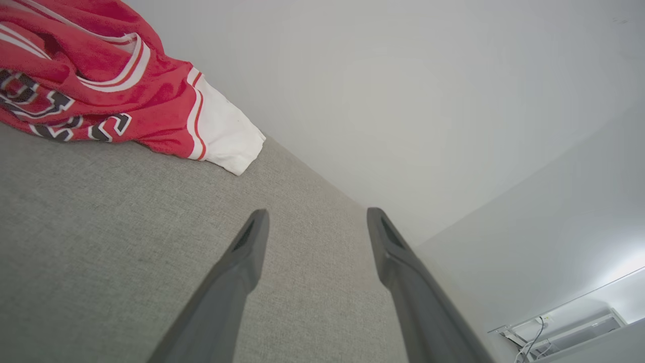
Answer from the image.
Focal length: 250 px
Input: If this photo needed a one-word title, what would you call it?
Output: Laundry
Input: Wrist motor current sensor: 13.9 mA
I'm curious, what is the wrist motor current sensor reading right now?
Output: The wrist motor current sensor reads 13.9 mA.
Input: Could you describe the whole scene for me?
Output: A crumpled piece of cloth in red and white, with bold black and white markings, lies on a plain grey surface next to a pale wall. Two dark gripper fingers reach in from the bottom edge, and a cable hangs near a light-coloured fixture in the lower right corner.
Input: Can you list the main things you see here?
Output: Red and white garment, grey surface, pale walls, cable, gripper fingers
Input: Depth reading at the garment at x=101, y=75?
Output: 21.3 centimeters
